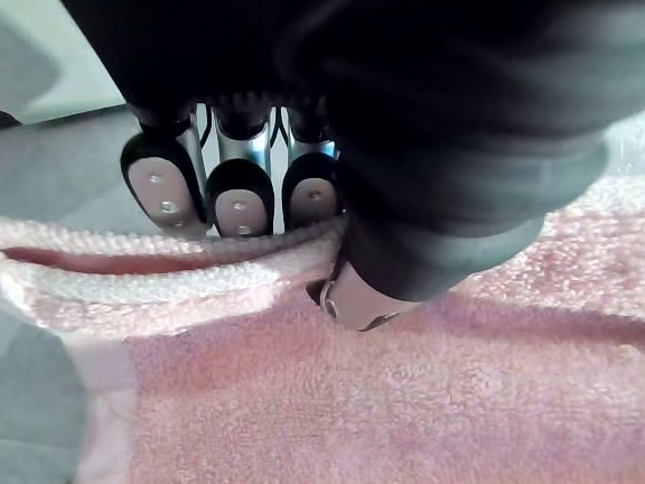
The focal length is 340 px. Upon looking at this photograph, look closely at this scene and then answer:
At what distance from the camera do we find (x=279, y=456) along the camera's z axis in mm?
136

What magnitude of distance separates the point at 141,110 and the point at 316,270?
0.06 m

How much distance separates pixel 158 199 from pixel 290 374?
0.300ft

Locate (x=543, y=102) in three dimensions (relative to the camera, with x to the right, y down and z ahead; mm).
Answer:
(28, -17, 44)

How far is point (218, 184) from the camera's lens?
0.10 meters

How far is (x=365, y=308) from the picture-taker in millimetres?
92

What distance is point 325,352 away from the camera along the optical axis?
14.8 cm

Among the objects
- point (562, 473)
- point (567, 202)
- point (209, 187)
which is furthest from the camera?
point (562, 473)

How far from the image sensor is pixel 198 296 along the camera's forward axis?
0.369 feet

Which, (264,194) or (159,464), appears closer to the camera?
(264,194)

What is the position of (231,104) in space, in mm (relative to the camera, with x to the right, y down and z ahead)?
(-22, -33, 84)

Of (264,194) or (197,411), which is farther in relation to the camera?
(197,411)

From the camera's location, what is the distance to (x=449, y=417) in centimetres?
13.7

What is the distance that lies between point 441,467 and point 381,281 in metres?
0.10

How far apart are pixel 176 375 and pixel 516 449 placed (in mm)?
147

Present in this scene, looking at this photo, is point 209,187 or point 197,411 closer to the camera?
point 209,187

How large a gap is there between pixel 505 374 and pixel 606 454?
0.05 meters

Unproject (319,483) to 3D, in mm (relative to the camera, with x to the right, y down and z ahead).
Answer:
(-1, 98, 132)

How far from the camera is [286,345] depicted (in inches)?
5.94

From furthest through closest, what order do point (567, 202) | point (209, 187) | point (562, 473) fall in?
1. point (562, 473)
2. point (209, 187)
3. point (567, 202)

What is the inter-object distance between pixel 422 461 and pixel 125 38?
0.531 feet

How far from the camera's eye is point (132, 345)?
15.2 centimetres

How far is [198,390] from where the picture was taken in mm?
147
